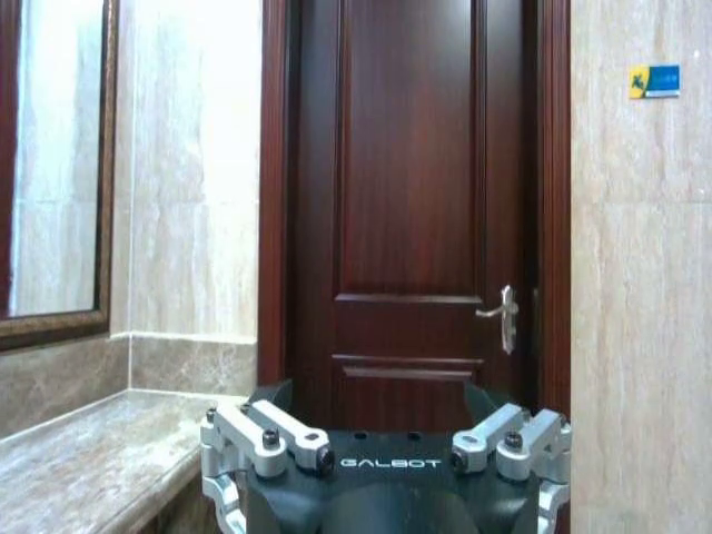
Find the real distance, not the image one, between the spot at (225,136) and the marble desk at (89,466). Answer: about 70.0 centimeters
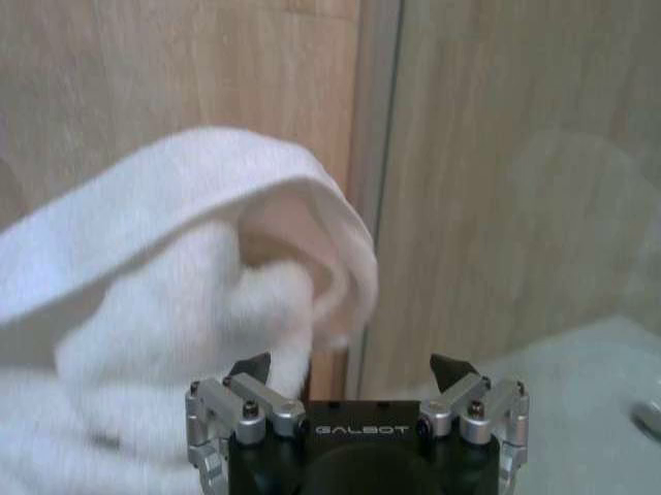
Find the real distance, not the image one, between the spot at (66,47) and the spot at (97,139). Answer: about 6.0 centimeters
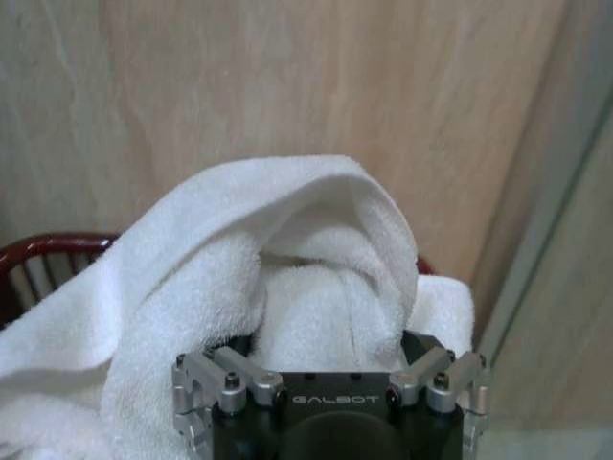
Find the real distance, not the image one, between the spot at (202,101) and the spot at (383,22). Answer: about 15.2 centimeters
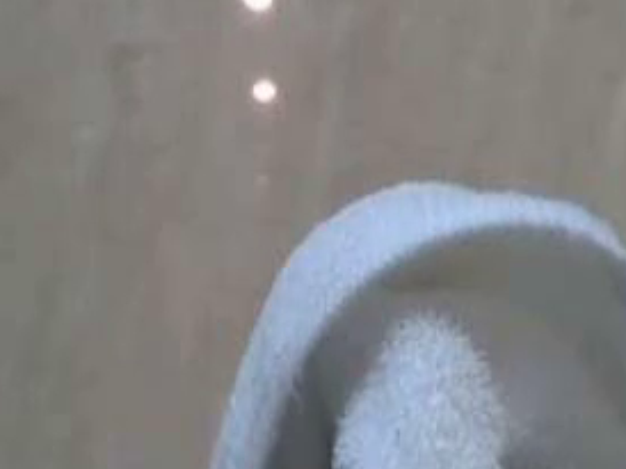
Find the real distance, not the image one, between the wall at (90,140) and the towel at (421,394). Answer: about 21.1 centimeters
